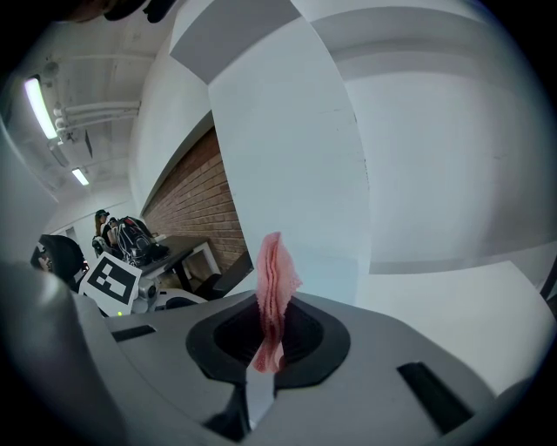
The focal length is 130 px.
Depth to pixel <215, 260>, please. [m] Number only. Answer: 1.111
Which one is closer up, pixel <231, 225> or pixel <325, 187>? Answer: pixel <325, 187>
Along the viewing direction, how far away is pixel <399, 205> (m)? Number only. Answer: 0.342
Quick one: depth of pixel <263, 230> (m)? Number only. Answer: 0.421
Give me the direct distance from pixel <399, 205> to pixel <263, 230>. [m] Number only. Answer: 0.461
